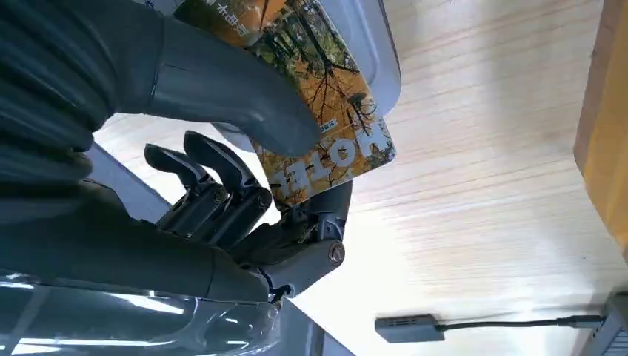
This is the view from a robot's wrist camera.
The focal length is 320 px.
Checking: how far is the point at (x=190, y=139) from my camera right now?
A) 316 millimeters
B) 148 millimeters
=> B) 148 millimeters
